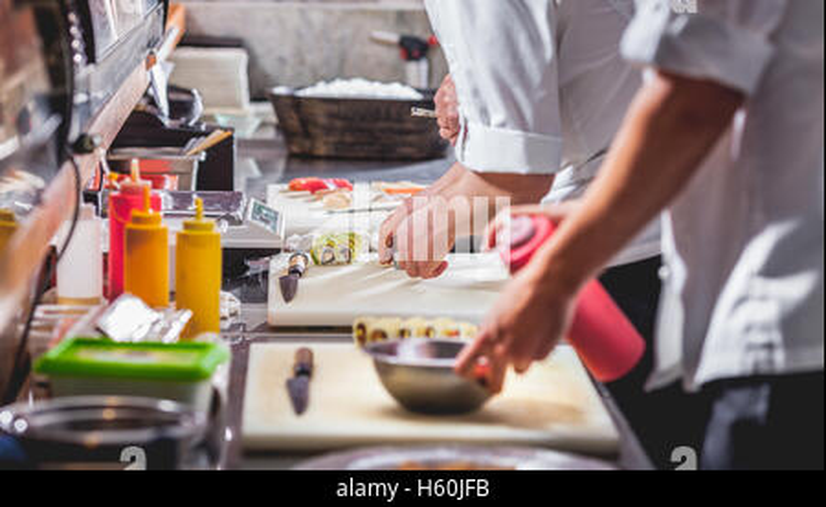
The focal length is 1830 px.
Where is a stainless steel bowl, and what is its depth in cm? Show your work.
Location: (426, 377)
Opposite edges: (368, 348), (483, 403)
Span in pixels = sqrt((483 - 368)^2 + (403 - 348)^2) = 127 px
True span ≈ 14.9 cm
Depth = focal length * true span / span in pixels = 1830 * 14.9 / 127 = 214.7 cm
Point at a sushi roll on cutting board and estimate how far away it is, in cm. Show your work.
Location: (410, 329)
Opposite edges: (353, 329), (478, 327)
Span in pixels = sqrt((478 - 353)^2 + (329 - 327)^2) = 125 px
True span ≈ 16.2 cm
Depth = focal length * true span / span in pixels = 1830 * 16.2 / 125 = 237.2 cm
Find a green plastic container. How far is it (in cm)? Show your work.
Location: (133, 370)
Opposite edges: (35, 366), (213, 373)
Span in pixels = sqrt((213 - 35)^2 + (373 - 366)^2) = 178 px
True span ≈ 19.9 cm
Depth = focal length * true span / span in pixels = 1830 * 19.9 / 178 = 204.6 cm
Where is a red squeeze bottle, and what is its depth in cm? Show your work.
Location: (591, 309)
Opposite edges: (513, 221), (630, 370)
Span in pixels = sqrt((630 - 513)^2 + (370 - 221)^2) = 189 px
True span ≈ 22.4 cm
Depth = focal length * true span / span in pixels = 1830 * 22.4 / 189 = 216.9 cm
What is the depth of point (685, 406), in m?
2.609
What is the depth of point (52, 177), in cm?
233.9
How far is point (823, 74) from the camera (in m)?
1.988
